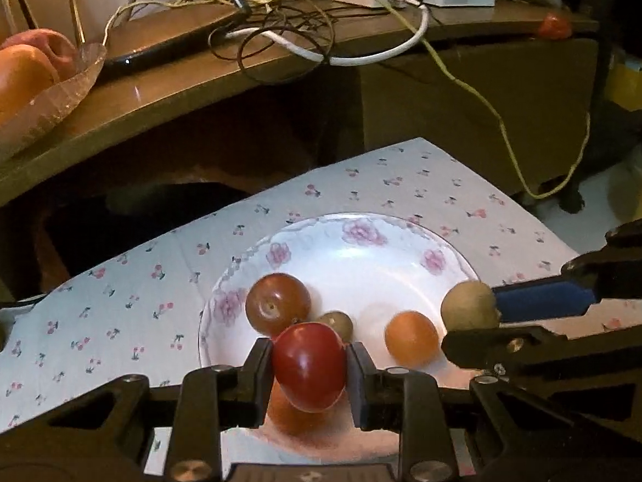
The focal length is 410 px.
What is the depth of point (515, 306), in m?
0.160
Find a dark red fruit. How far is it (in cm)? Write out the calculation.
Position in the image: (278, 304)
Opposite edges: (247, 317), (306, 287)
Size in pixels = sqrt((306 - 247)^2 + (317 - 287)^2) = 66 px
Physical size: about 4.1 cm
Distance = focal length * physical size / size in pixels = 410 * 4.1 / 66 = 25.5 cm
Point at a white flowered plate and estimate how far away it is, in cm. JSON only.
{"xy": [361, 241], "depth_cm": 30.2}
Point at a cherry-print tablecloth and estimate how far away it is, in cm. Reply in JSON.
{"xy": [131, 302], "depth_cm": 31.7}
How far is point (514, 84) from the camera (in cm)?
43.0
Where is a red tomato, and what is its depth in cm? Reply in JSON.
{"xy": [309, 366], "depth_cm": 13.9}
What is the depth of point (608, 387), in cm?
7.7
